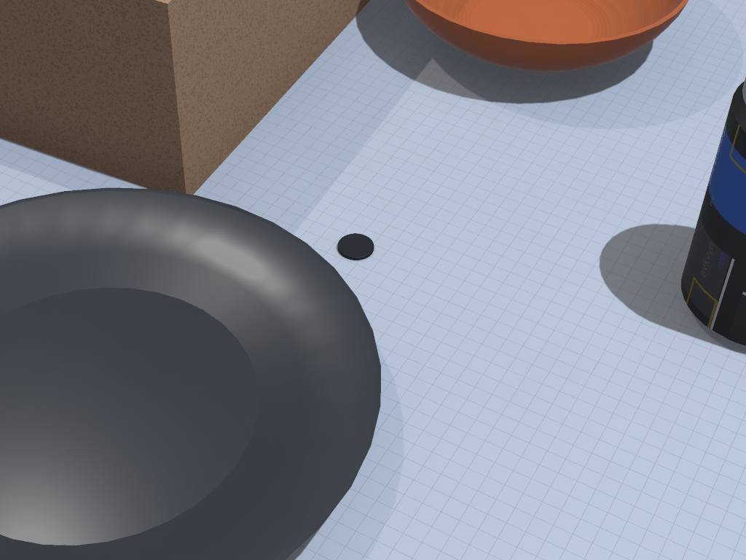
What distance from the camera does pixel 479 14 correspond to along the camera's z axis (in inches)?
30.99

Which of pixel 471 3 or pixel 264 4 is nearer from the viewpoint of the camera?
pixel 264 4

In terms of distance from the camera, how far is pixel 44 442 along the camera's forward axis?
529 mm

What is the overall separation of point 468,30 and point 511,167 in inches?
3.23

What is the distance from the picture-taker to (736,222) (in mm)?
545

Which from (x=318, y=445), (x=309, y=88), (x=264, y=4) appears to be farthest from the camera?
(x=309, y=88)

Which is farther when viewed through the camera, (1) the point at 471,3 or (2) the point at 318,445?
(1) the point at 471,3

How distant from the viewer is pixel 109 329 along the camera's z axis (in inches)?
22.77

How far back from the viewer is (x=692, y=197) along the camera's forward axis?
66.8 cm

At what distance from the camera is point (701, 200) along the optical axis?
66.7 centimetres

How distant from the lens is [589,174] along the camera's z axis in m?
0.68

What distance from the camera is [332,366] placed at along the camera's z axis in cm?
55.1

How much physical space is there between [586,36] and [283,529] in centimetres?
41.9

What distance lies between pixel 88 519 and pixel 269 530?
77mm

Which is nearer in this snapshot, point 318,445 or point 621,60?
point 318,445

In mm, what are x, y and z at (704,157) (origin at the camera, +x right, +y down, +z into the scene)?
(187, -69, 694)

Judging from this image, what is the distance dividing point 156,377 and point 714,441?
252 mm

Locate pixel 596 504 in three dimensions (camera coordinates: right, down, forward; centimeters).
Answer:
(9.4, 9.5, 52.0)

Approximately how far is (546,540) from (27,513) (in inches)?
8.39

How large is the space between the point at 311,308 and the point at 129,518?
13.2cm

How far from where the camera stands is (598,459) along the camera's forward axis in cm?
53.7

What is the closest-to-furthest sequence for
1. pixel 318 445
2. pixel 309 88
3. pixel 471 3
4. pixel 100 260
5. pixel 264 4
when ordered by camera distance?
pixel 318 445, pixel 100 260, pixel 264 4, pixel 309 88, pixel 471 3

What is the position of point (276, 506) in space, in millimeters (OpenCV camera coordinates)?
(-39, 91, 497)
